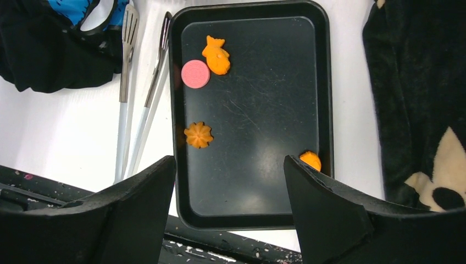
would the pink disc be more than 0.03 meters across
(Y/N)
Y

What is the distance between the orange fish-shaped cookie at (216,54) and the orange flower-shaped cookie at (199,137), measured point to point?
0.130 meters

will need to grip the orange flower-shaped cookie at (199,137), how wide is it
0.037 meters

